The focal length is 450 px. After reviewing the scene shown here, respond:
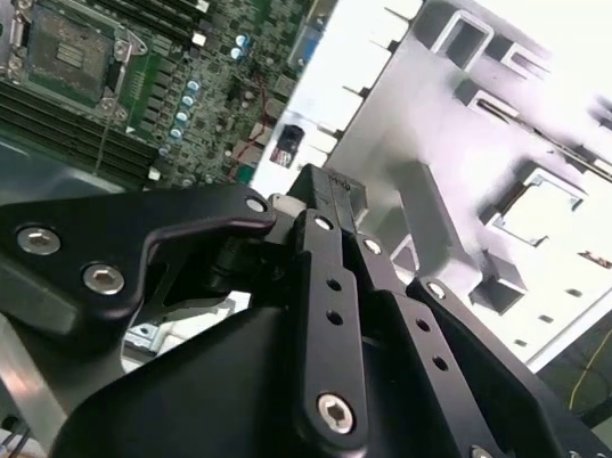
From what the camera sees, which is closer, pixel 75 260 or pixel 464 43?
pixel 75 260

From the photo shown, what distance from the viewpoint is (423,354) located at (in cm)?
8.6

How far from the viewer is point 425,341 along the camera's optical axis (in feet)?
0.299

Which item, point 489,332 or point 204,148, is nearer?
point 489,332

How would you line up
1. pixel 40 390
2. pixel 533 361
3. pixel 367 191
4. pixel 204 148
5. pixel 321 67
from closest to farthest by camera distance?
pixel 40 390, pixel 321 67, pixel 204 148, pixel 367 191, pixel 533 361

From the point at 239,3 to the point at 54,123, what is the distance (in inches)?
7.01

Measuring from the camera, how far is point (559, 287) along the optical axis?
451 millimetres

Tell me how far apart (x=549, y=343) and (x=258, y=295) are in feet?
1.579

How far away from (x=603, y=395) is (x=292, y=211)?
210.5cm

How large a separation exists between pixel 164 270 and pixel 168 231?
0.011m

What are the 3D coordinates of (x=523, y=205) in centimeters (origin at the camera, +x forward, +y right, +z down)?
(37.8, 18.0, -1.9)

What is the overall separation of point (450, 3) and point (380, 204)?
16.7 cm

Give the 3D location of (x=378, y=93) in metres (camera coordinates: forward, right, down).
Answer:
(0.346, 0.056, -0.104)

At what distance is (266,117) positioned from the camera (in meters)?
0.325

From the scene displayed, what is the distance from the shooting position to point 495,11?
1.025ft

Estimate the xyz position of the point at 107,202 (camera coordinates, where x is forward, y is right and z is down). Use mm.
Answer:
(88, -39, -5)

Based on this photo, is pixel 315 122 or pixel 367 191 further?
pixel 367 191

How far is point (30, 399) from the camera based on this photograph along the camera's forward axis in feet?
0.220

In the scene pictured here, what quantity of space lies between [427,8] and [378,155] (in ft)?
0.376

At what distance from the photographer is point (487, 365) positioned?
0.104m

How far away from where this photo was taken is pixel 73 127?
0.350 m

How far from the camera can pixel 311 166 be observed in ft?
0.531

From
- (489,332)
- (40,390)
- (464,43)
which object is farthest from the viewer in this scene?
(464,43)
